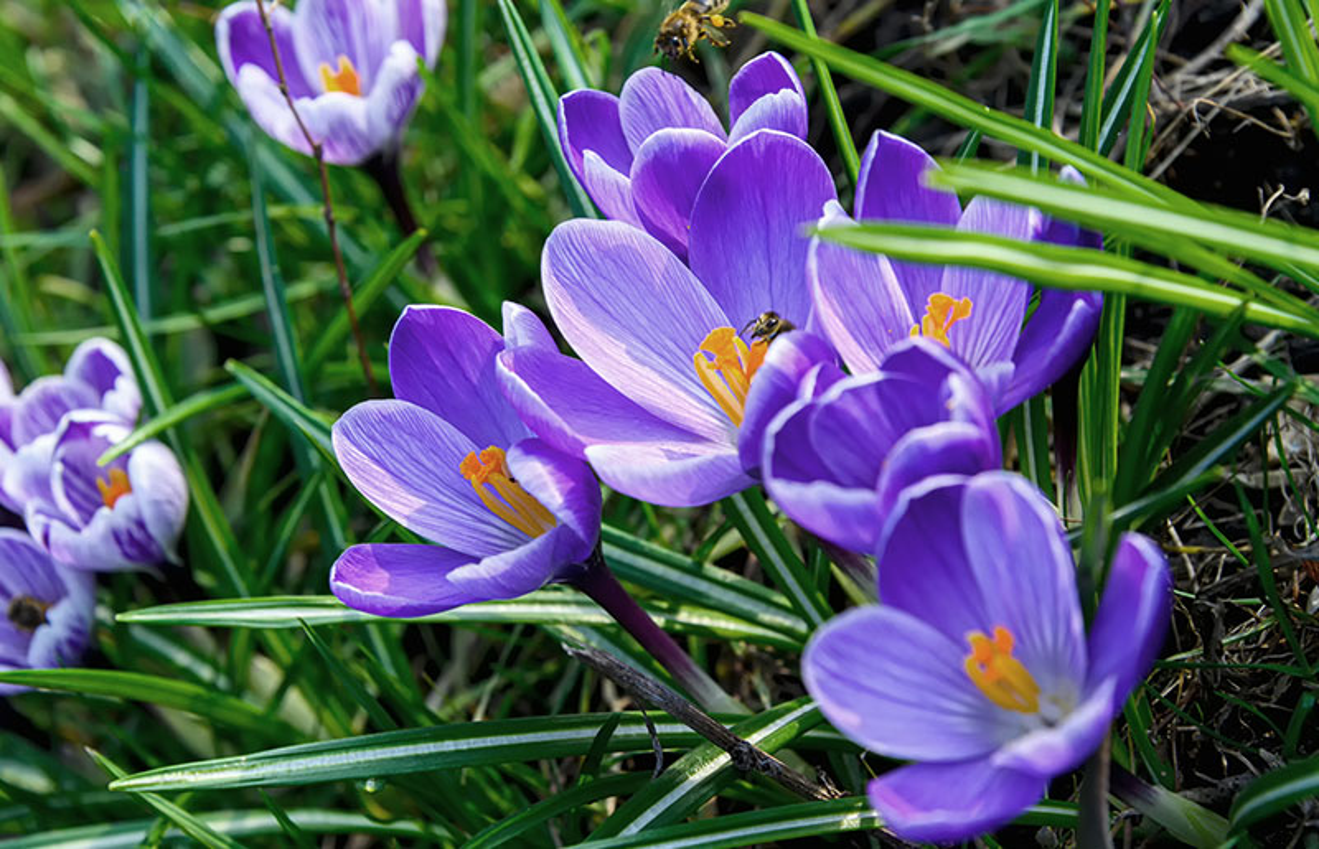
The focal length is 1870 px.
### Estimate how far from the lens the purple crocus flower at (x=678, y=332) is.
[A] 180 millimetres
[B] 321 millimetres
[B]

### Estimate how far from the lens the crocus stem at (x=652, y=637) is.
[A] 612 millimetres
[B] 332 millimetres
[B]

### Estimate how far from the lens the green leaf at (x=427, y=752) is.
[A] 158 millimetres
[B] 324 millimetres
[B]

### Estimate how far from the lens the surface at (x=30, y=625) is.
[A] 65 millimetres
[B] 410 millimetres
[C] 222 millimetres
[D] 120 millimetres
[B]

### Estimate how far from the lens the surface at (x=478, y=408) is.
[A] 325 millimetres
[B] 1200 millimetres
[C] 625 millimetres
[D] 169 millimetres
[A]

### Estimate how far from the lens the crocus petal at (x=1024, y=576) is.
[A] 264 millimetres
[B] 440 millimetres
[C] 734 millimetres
[A]

